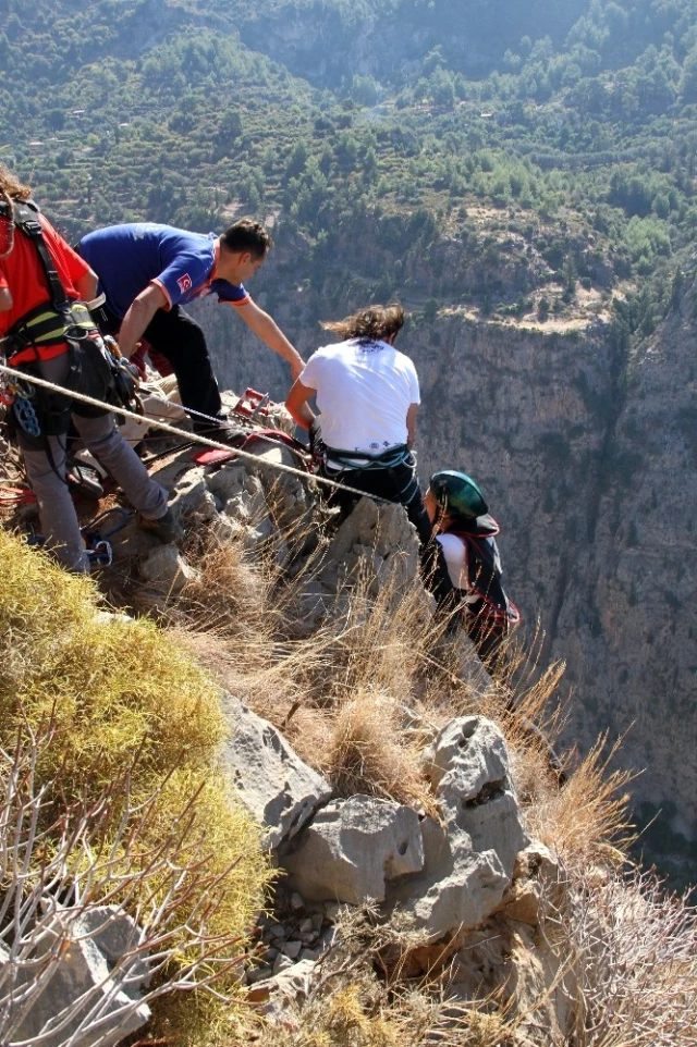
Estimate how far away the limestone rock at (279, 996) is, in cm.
270.9
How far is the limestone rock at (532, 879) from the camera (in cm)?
353.9
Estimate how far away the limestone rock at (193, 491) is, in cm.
430.1
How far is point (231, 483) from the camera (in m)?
4.488
